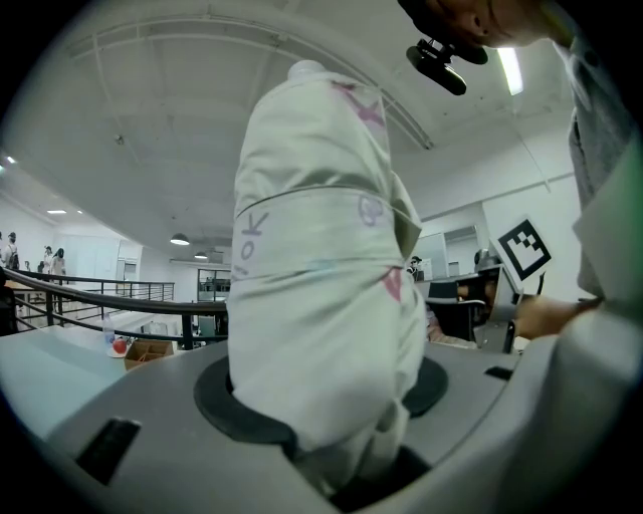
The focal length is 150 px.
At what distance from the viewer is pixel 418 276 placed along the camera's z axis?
8.237ft

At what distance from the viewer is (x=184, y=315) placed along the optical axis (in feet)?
2.493

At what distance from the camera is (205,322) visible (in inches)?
236.66

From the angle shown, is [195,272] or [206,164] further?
[195,272]

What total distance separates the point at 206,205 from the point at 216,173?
1.370 meters

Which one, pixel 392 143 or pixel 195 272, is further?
pixel 195 272

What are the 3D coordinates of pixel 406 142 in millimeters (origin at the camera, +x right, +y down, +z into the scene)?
(1630, -2215, 2272)

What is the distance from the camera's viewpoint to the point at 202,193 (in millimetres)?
3208

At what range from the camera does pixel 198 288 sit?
18.760 ft

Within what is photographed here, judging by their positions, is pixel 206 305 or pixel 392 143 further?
pixel 392 143

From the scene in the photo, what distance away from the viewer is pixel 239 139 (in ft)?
7.080

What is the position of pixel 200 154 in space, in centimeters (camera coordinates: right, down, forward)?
(-242.7, -207.3, 220.5)

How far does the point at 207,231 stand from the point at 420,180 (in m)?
6.767

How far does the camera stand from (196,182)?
2.832 meters

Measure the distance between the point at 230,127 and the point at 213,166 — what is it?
3.493 feet

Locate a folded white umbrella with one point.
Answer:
[322, 271]

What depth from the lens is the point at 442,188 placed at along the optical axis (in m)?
2.124

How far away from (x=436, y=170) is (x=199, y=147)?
4497 millimetres
